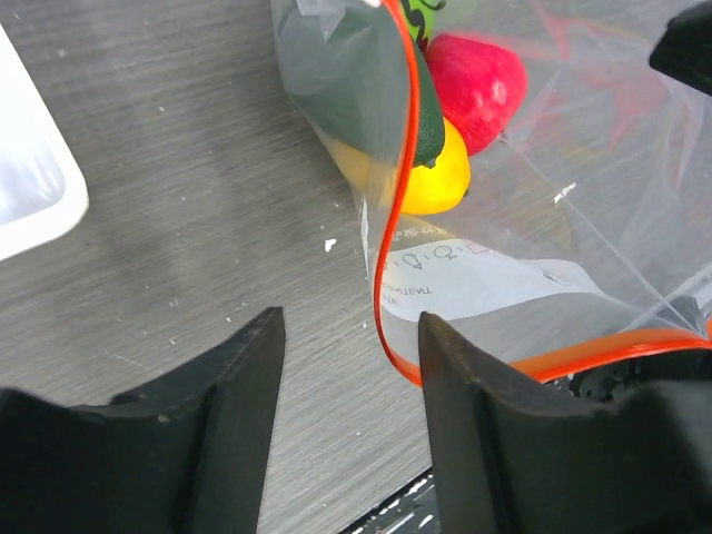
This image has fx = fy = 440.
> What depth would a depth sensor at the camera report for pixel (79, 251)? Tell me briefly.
About 23.7 cm from the camera.
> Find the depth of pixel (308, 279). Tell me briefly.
Close to 29.4 cm.
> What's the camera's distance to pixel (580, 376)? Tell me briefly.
40.5 cm.
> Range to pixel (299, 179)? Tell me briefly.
Approximately 29.0 cm.
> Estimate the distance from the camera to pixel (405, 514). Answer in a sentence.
I'd estimate 32.8 cm.
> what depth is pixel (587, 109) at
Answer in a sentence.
It's roughly 40.6 cm from the lens.
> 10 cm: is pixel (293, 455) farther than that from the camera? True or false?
True
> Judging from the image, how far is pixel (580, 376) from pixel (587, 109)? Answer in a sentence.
They're about 25.1 cm apart.
